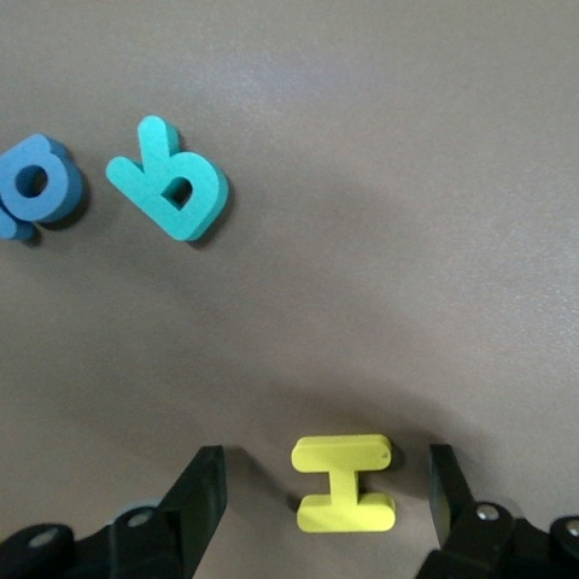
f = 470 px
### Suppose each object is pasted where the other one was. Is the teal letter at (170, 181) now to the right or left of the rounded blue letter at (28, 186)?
left

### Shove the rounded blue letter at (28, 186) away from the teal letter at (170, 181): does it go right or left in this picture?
left

